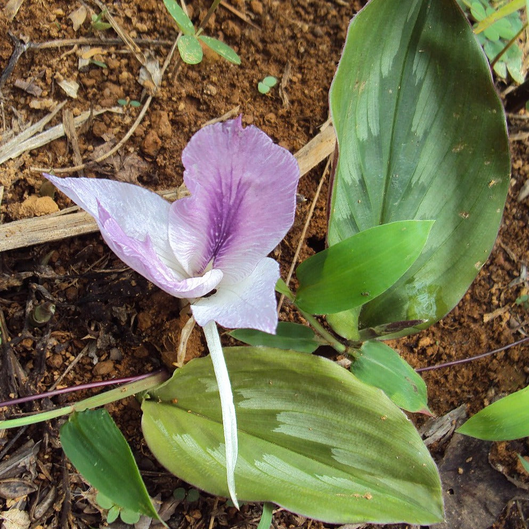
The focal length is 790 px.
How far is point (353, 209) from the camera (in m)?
0.190
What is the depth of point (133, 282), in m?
0.201
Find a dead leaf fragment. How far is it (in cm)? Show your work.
Location: (150, 74)
Edge pixels: (149, 93), (152, 54)
Size in pixels = √((152 − 149)² + (93 − 54)²) = 39 px
Actual size ≈ 1.1 cm
Depth = focal length × actual size / size in pixels = 790 × 1.1 / 39 = 22.3 cm
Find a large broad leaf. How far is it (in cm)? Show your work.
Location: (295, 439)
Edge pixels: (144, 400), (440, 483)
Size in pixels = √((440 − 144)² + (483 − 400)²) = 307 px
Actual size ≈ 7.1 cm
Depth = focal length × actual size / size in pixels = 790 × 7.1 / 307 = 18.3 cm
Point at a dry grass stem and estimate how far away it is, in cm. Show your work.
Location: (304, 232)
Edge pixels: (277, 312), (330, 156)
Size in pixels = √((330 − 277)² + (312 − 156)²) = 165 px
Actual size ≈ 4.6 cm
Depth = focal length × actual size / size in pixels = 790 × 4.6 / 165 = 22.0 cm
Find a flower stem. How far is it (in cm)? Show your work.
Location: (225, 406)
Edge pixels: (212, 321), (237, 508)
Size in pixels = √((237 − 212)² + (508 − 321)²) = 189 px
Actual size ≈ 3.8 cm
Depth = focal length × actual size / size in pixels = 790 × 3.8 / 189 = 15.9 cm
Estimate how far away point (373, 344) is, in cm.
19.7
